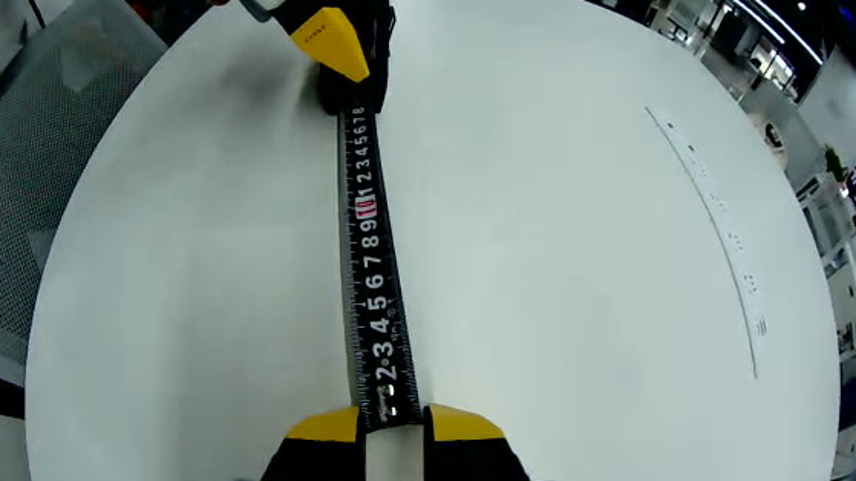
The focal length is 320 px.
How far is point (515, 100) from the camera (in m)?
0.228
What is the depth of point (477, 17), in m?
0.310
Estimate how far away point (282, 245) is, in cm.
16.0
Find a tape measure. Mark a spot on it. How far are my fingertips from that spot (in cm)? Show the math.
Where the fingertips would meet: at (409, 402), depth ≈ 12.5 cm
Tape measure: at (385, 385), depth ≈ 11.9 cm
Forward = object depth - fingertip depth = 11.9 - 12.5 = -0.6 cm
Right of the fingertips ≈ -1.0 cm
Down from the fingertips ≈ -1.1 cm
Distance = √(forward² + right² + down²) = √((-0.6)² + (-1.0)² + (-1.1)²) = 1.6 cm
